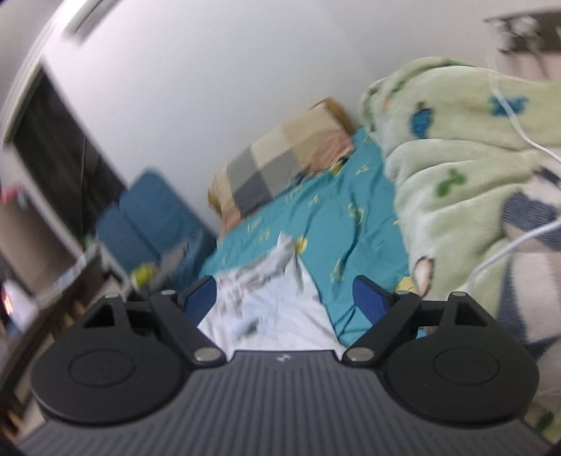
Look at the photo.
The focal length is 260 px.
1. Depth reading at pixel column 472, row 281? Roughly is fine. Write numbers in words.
sixteen centimetres
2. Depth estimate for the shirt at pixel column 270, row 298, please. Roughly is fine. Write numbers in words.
fifty-two centimetres
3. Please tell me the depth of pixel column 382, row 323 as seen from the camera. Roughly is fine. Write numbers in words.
seven centimetres
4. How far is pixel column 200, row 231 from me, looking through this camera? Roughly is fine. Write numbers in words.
one hundred forty-nine centimetres
